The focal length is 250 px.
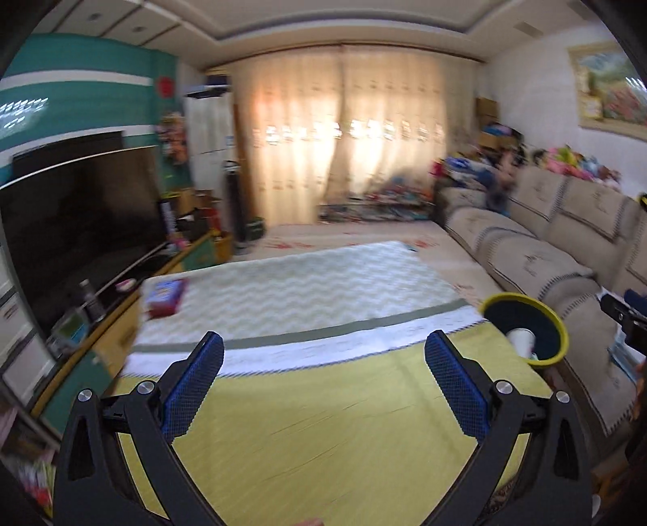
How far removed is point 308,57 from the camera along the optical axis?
2104 mm

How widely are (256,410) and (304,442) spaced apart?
68 mm

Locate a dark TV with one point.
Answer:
(81, 219)

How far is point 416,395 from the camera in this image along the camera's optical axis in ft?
0.81

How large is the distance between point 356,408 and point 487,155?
2.98 metres

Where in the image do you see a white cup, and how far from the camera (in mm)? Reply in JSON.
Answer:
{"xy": [522, 342], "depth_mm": 374}

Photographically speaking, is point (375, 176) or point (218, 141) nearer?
point (218, 141)

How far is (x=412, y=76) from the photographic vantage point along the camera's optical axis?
2113mm

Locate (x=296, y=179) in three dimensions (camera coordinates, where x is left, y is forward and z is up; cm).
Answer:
(29.6, 281.7, 103.6)

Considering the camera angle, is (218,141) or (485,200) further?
(218,141)

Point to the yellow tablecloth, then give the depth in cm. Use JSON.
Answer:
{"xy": [344, 425], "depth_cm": 22.4}

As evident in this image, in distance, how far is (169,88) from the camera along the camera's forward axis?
1.73m

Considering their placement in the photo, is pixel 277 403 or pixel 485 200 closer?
pixel 277 403

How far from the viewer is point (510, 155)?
1783 mm

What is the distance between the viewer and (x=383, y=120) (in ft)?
8.01

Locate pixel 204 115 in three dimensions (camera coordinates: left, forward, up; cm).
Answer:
(119.8, 201.2, 155.8)

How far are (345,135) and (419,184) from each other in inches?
41.23

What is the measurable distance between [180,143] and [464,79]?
330.8 centimetres

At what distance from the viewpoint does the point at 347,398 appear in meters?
0.26

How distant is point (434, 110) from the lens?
2289mm
